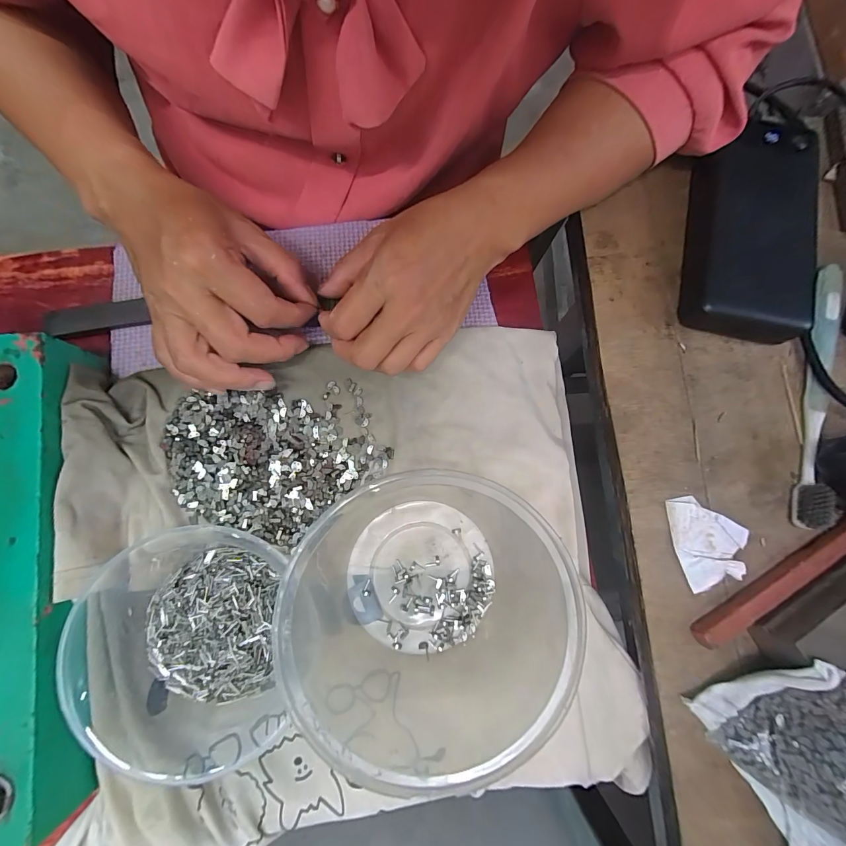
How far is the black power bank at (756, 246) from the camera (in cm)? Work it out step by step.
Edges: (759, 119), (739, 340)
Real span: about 15.1 cm
Span in the image = sqrt((759 - 739)^2 + (340 - 119)^2) = 222 px
Focal length: about 370 px
Depth = focal length * real span / span in the image = 370 * 15.1 / 222 = 25.2 cm
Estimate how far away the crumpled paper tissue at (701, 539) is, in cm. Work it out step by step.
Edges: (693, 497), (693, 593)
Real span: about 5.9 cm
Span in the image = 593 - 497 = 96 px
Depth = focal length * real span / span in the image = 370 * 5.9 / 96 = 22.7 cm
